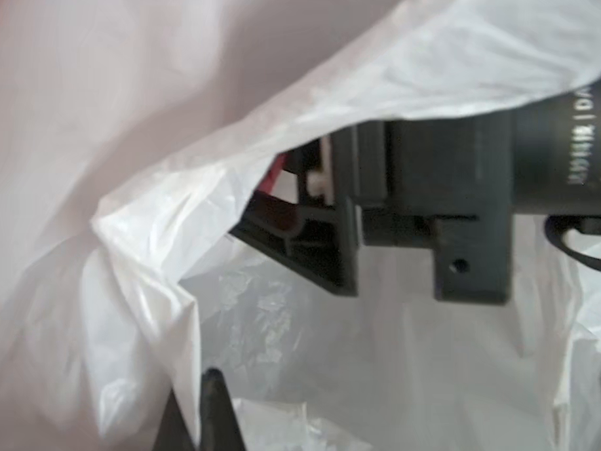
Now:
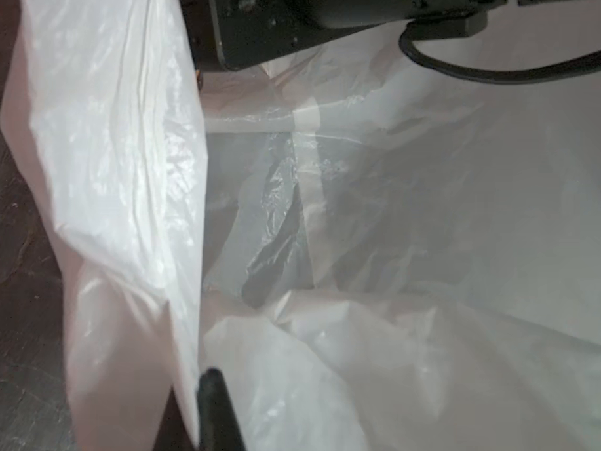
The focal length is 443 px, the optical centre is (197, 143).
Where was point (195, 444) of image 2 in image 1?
on the gripper
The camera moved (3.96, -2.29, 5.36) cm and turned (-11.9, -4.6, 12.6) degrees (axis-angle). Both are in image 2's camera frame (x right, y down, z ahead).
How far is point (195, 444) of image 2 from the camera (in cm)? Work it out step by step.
In image 1: it moves with the camera, so can't triangulate
Depth ≈ 7.3 cm
